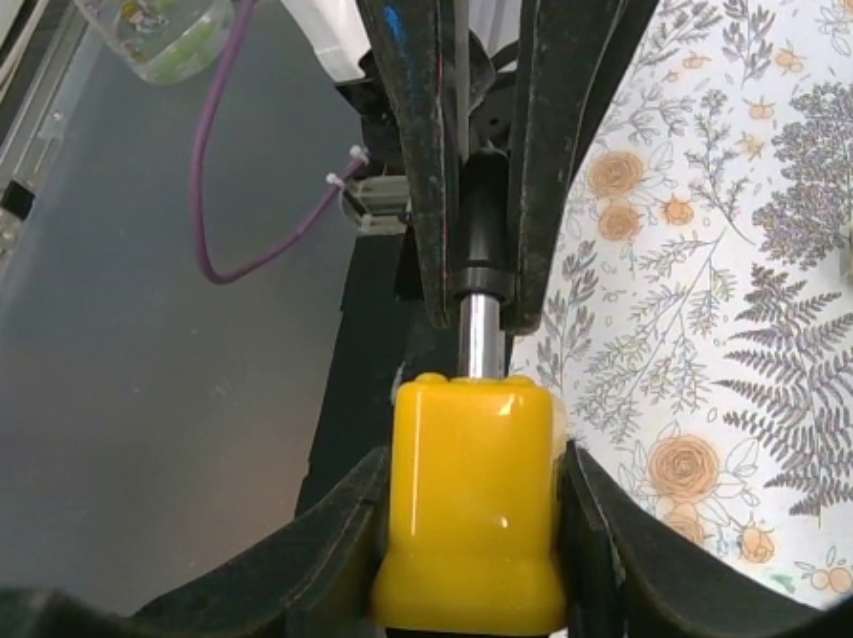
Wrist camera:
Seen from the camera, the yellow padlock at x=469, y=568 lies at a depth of 0.100 metres.
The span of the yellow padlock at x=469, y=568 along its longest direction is 0.035 metres.
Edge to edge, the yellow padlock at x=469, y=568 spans 0.023 metres.
